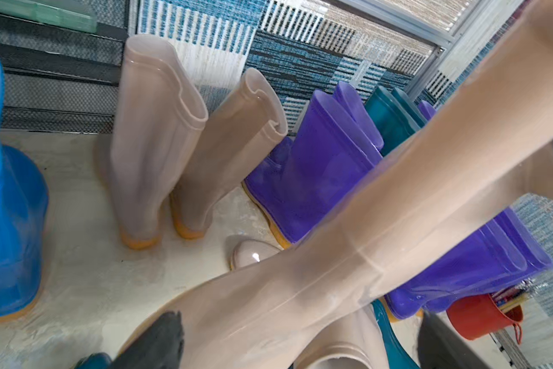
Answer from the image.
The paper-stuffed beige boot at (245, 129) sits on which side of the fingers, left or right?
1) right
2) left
2

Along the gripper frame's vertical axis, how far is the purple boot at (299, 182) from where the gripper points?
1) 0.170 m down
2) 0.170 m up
1

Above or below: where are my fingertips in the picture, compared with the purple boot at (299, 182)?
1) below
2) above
1

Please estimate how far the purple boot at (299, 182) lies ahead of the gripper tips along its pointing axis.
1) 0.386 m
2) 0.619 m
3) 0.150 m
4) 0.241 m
1

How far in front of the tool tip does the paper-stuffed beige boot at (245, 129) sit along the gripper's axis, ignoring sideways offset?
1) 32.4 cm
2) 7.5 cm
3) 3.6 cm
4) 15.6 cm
1

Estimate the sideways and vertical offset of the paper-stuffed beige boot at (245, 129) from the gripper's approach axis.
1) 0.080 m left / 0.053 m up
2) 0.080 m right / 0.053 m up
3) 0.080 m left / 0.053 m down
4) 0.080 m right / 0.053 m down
3

